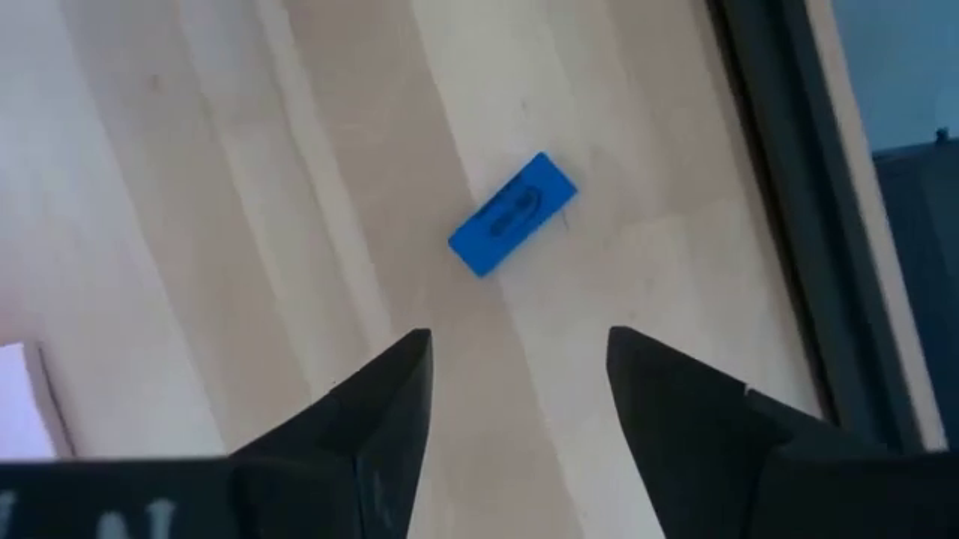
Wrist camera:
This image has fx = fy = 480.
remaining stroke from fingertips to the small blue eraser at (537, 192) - 7.9cm
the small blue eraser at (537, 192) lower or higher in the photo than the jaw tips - higher
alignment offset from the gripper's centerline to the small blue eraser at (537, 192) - 1.1cm to the right, then 2.0cm up
